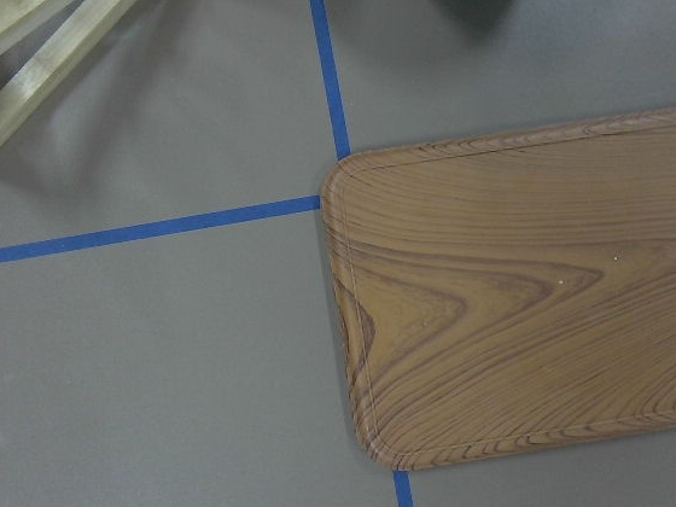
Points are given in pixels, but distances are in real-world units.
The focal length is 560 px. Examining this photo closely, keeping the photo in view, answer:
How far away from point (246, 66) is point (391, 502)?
31.9cm

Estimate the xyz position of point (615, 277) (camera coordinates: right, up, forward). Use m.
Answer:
(0.189, -0.016, 0.385)

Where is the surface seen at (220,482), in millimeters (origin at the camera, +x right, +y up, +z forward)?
(-79, -154, 381)

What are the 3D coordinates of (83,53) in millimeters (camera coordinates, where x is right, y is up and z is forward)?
(-180, 142, 394)

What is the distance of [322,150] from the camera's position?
397 millimetres

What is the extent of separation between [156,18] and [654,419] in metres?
0.445

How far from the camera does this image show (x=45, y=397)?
383 mm

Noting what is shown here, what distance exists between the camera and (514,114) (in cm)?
40.1

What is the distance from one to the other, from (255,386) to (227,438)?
0.129ft

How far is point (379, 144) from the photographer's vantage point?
398mm

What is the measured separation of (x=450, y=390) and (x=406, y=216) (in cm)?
12.0

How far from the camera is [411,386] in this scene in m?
0.377

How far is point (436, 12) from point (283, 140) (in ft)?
0.478

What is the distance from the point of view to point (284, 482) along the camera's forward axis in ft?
1.252

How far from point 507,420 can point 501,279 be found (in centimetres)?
9.4

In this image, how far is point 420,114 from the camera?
40.0cm

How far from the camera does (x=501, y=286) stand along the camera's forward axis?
38.2 centimetres

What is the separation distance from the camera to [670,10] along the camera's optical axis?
407mm
